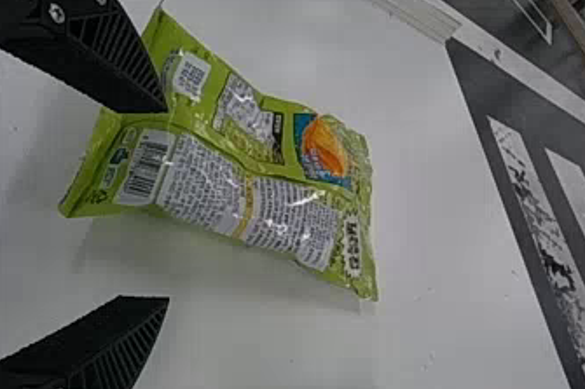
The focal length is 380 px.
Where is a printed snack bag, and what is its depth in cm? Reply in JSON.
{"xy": [245, 164], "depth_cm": 26.5}
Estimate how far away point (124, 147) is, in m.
0.229
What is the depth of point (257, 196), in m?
0.253
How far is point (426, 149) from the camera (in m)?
0.496
